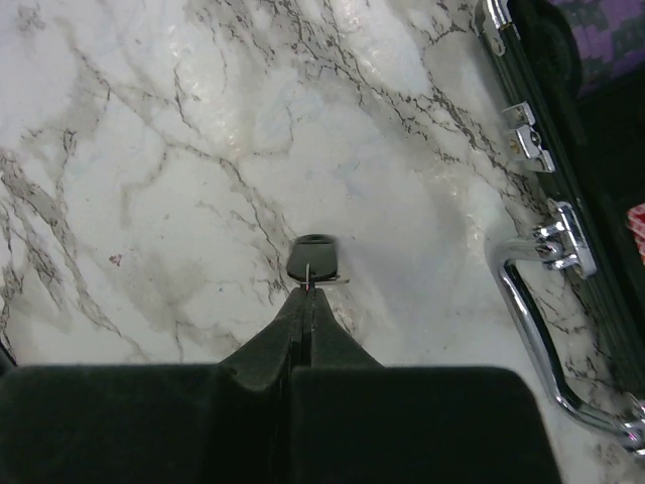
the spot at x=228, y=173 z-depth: 20.4 cm
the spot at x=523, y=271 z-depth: 19.3 cm
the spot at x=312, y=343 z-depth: 9.1 cm
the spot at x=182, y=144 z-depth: 20.4 cm
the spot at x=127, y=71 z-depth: 19.9 cm
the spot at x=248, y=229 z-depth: 21.0 cm
